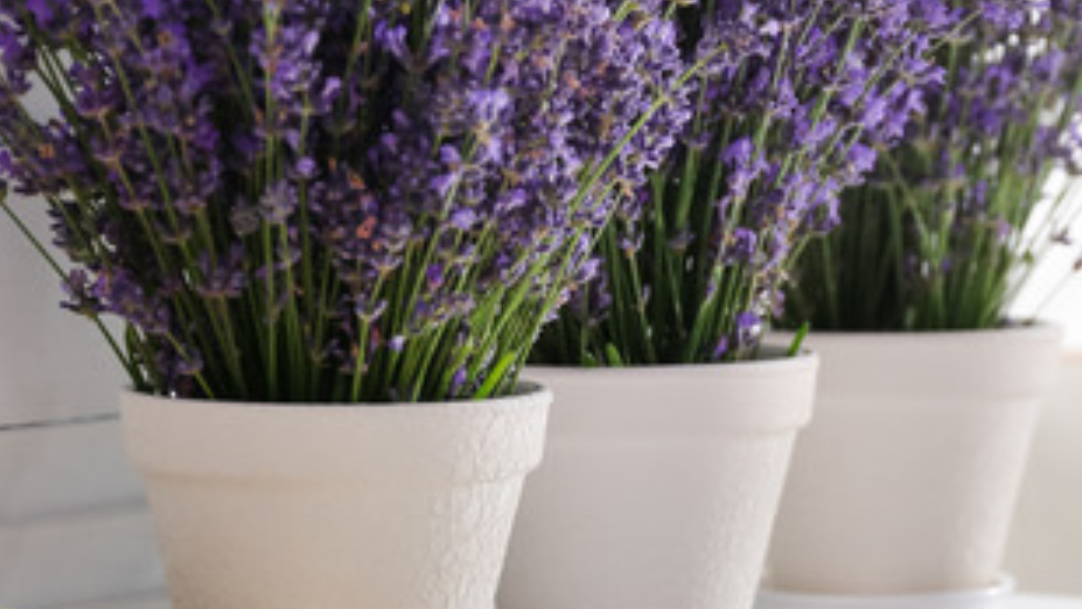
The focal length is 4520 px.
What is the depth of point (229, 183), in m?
1.396
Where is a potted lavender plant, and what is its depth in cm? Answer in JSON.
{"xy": [730, 187], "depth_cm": 152.2}
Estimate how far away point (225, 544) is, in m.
1.397
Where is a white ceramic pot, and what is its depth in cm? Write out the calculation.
Location: (337, 519)
Edges: (148, 495), (509, 533)
Apparent span = √((509 − 148)² + (533 − 495)²) = 363 px
Physical span ≈ 11.2 cm
Depth = focal length × physical span ÷ apparent span = 4520 × 11.2 ÷ 363 = 139.5 cm
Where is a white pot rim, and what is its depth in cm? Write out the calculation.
Location: (334, 435)
Edges: (124, 439), (541, 435)
Apparent span = √((541 − 124)² + (439 − 435)²) = 417 px
Physical span ≈ 12.8 cm
Depth = focal length × physical span ÷ apparent span = 4520 × 12.8 ÷ 417 = 138.7 cm
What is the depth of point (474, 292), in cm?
141.1
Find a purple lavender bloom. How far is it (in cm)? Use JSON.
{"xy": [313, 47], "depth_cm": 137.8}
